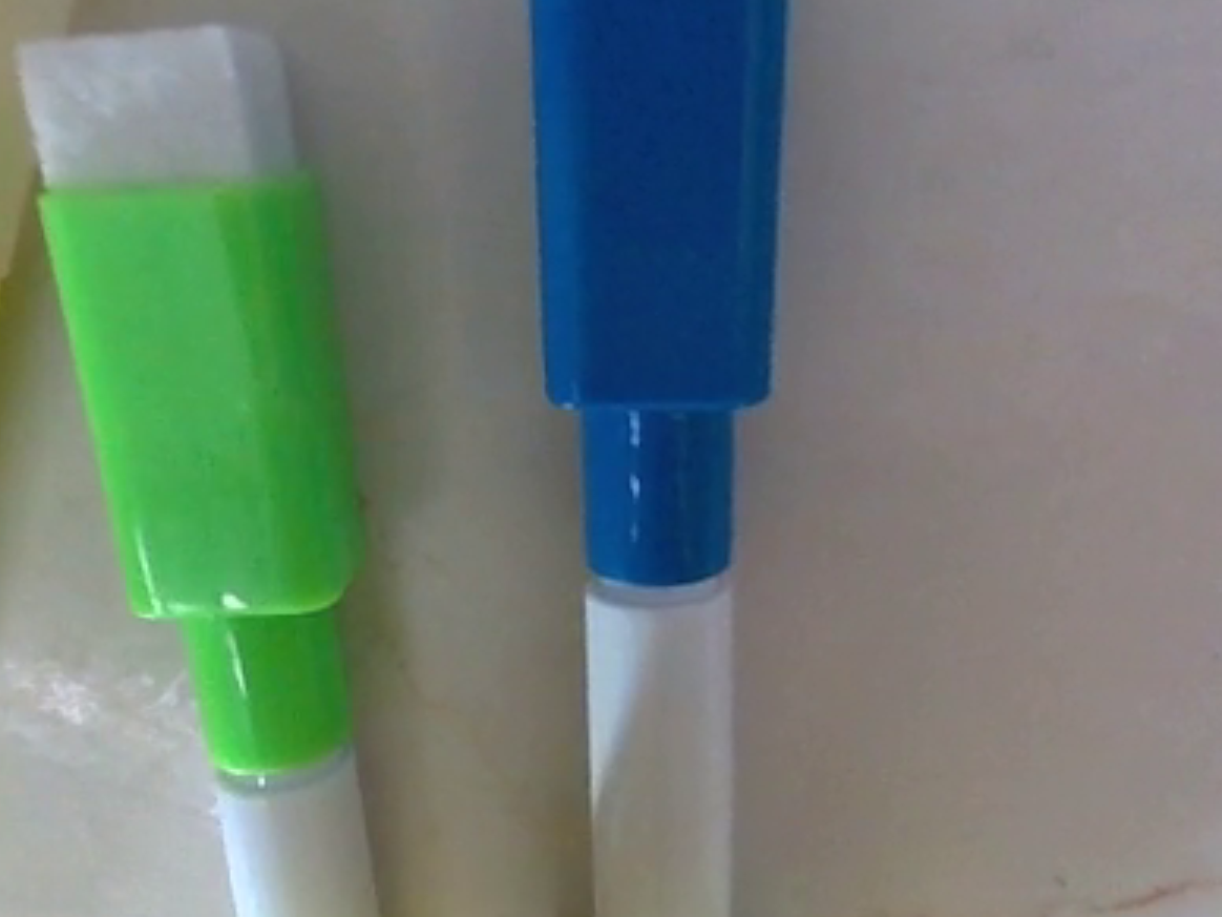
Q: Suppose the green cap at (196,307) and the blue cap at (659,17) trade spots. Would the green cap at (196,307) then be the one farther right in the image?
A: Yes.
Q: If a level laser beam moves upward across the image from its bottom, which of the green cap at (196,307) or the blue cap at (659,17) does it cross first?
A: The green cap.
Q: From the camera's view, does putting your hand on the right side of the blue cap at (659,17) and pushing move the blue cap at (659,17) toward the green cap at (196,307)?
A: Yes.
